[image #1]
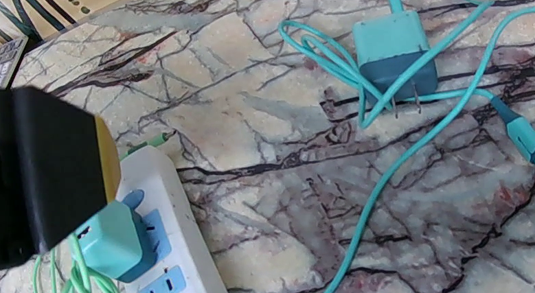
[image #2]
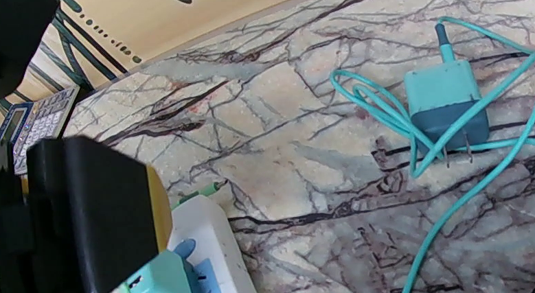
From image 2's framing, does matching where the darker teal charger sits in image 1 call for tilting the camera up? no
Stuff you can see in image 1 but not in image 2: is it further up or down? down
